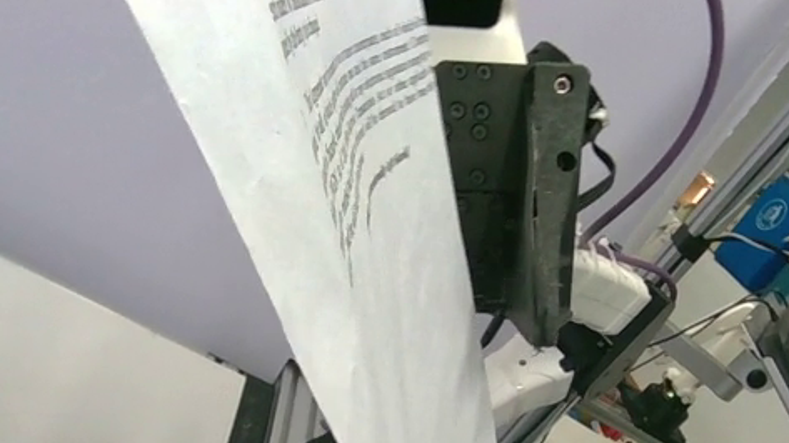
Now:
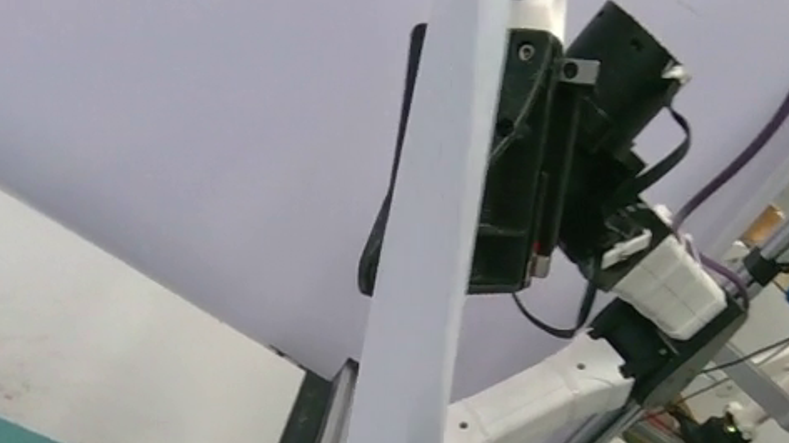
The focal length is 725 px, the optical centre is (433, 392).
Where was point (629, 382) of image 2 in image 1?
[569, 375]
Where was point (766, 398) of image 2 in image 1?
[701, 369]
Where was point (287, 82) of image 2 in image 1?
hidden
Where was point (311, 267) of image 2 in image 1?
[243, 270]
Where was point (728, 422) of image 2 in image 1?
[666, 388]
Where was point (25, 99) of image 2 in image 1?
out of view
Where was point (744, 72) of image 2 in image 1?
[662, 52]
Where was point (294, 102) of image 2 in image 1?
hidden
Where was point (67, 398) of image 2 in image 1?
out of view
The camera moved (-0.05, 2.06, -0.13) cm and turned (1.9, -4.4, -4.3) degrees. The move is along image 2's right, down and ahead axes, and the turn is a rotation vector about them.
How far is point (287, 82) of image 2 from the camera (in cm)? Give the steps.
Match in image 1: hidden, so can't triangulate
Depth by eye ≈ 73.7 cm
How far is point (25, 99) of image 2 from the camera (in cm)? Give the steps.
Match in image 1: out of view, so can't triangulate
Depth by eye ≈ 75.9 cm
